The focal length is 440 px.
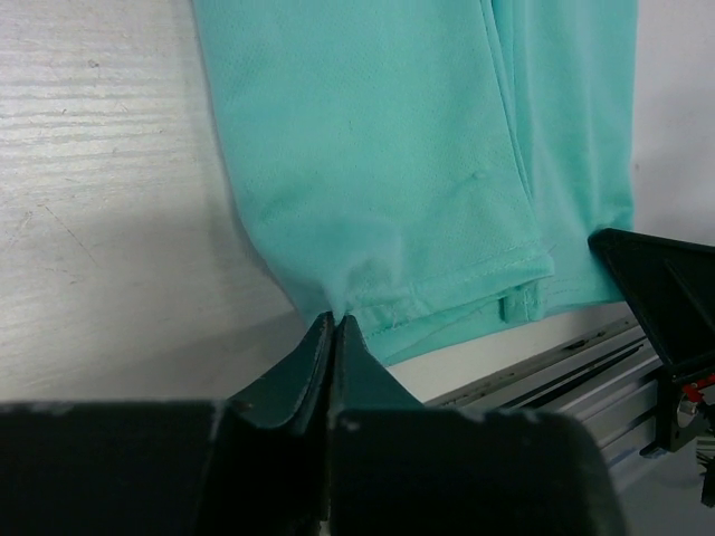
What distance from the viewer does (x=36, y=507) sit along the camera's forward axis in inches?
1.14

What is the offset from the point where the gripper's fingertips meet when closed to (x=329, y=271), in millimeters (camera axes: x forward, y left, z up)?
(11, 5, 18)

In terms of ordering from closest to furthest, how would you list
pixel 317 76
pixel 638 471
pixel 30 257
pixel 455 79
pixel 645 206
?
pixel 30 257, pixel 317 76, pixel 455 79, pixel 645 206, pixel 638 471

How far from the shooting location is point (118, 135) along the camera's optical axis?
13.2 cm

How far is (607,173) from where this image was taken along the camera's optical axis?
23.2cm

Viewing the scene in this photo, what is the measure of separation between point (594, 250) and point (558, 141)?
65mm

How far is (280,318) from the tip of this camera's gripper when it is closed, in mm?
28

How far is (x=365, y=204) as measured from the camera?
16.9 cm

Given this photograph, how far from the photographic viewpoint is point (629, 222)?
243 millimetres

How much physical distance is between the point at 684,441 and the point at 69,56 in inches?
16.95

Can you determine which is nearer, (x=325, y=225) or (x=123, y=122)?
(x=123, y=122)

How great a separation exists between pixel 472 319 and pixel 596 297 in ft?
0.289

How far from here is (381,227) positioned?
17.0 cm

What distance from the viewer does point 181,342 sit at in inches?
5.89

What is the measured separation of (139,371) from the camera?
14.4 centimetres

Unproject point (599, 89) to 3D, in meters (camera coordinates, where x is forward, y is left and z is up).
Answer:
(0.223, -0.125, 0.094)

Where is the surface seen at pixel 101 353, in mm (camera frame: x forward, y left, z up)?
(138, 81, -25)

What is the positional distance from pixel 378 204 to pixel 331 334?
6.7 centimetres

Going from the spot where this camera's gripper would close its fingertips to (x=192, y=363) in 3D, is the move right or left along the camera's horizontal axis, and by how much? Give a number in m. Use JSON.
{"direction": "left", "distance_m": 0.052}

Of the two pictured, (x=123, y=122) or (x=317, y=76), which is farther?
(x=317, y=76)

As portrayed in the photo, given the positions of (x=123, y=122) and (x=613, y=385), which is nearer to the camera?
(x=123, y=122)

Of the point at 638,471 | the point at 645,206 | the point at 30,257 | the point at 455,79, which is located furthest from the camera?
the point at 638,471

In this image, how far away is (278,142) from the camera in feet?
0.502

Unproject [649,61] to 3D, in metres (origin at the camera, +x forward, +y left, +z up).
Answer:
(0.251, -0.170, 0.122)

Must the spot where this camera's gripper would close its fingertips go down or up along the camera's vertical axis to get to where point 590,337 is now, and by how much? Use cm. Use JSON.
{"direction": "down", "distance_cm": 2.2}

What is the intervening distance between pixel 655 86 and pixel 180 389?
30.1 cm

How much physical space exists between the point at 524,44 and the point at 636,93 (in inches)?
4.07
